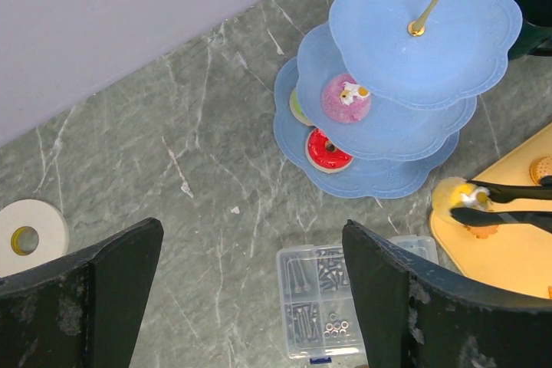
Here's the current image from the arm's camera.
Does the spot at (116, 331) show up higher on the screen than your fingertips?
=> No.
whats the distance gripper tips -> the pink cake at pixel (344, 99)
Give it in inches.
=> 9.6 in.
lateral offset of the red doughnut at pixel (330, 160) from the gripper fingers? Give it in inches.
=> Right: 3.7 in.
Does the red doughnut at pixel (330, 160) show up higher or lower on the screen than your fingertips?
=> Higher.
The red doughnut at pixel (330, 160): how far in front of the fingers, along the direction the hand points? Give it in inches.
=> 9.0 in.
